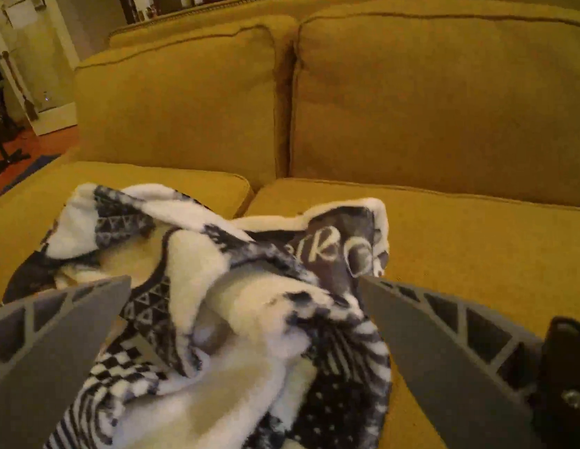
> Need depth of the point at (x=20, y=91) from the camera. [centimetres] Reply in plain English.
Seen from the camera, the point at (x=20, y=91) lies at a depth of 287.6 cm.
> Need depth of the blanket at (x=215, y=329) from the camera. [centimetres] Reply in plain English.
Seen from the camera, the blanket at (x=215, y=329) lies at a depth of 22.0 cm.
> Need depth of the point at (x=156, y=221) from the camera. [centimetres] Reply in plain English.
Seen from the camera, the point at (x=156, y=221) lies at a depth of 25.1 cm.
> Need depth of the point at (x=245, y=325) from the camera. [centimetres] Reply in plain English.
Seen from the camera, the point at (x=245, y=325) lies at a depth of 17.4 cm.
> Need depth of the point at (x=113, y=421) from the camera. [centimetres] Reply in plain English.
Seen from the camera, the point at (x=113, y=421) lies at a depth of 18.1 cm.
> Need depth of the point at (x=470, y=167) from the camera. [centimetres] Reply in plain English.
Seen from the camera, the point at (x=470, y=167) lies at a depth of 48.6 cm.
